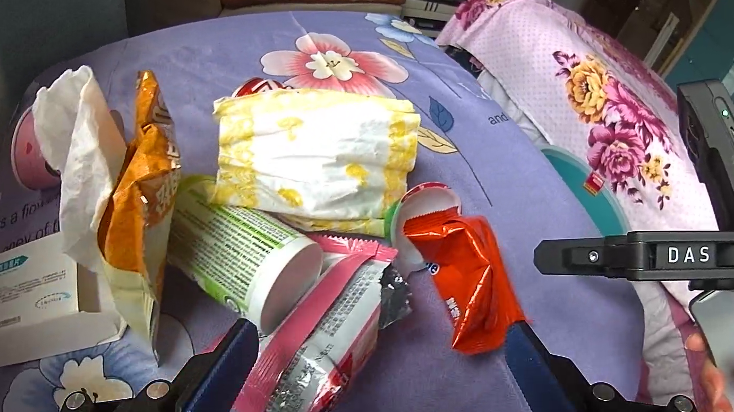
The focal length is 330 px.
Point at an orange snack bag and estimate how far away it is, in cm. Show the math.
Position in the image: (460, 247)
Edge pixels: (438, 290), (503, 263)
Span in the image = sqrt((503 - 438)^2 + (290 - 263)^2) = 70 px
Physical span ≈ 4.4 cm
Distance = focal length * physical span / span in the image = 330 * 4.4 / 70 = 20.7 cm
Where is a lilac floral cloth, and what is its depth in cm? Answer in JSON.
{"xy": [596, 103], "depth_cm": 48.6}
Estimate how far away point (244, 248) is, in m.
0.137
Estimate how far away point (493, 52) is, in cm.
64.6
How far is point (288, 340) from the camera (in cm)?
13.6
